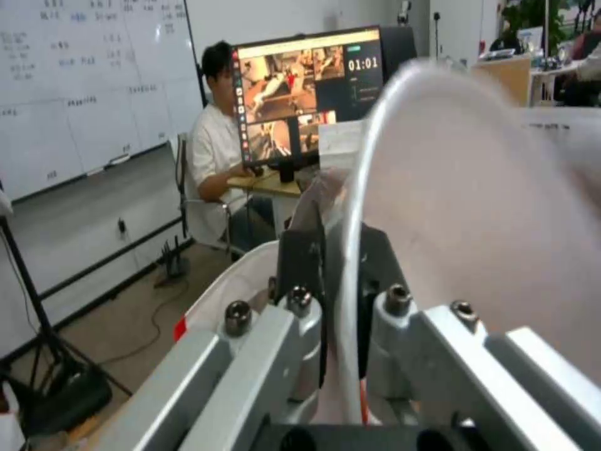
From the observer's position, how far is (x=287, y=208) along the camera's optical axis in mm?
1412

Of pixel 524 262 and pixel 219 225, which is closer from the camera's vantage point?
pixel 524 262

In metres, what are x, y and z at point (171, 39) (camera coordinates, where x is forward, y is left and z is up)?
(2.667, 1.129, 1.242)

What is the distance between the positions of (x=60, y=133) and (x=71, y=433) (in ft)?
4.845

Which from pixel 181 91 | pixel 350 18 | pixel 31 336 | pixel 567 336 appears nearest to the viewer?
pixel 567 336

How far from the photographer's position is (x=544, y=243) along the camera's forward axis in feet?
0.697

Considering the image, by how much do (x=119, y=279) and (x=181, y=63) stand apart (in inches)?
61.12

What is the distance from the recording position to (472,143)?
0.213 meters

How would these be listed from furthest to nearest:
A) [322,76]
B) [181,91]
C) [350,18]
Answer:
1. [350,18]
2. [181,91]
3. [322,76]

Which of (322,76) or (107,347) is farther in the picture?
(107,347)

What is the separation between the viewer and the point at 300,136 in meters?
1.270

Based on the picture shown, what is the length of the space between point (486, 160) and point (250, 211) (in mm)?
1658

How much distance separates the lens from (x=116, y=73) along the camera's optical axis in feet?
7.691

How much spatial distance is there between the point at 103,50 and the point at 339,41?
194.7cm

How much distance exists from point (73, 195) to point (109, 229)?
0.337 metres

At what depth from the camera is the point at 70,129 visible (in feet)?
7.038

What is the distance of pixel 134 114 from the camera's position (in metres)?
2.490

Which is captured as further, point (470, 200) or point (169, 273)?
point (169, 273)

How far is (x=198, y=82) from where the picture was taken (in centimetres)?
292.4

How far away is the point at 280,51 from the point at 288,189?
1.417 ft

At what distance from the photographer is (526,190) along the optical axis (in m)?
0.215

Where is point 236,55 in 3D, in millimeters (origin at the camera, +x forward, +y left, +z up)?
(1238, 259, 525)

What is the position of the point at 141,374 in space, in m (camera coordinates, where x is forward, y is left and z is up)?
(1.934, 1.016, -0.710)
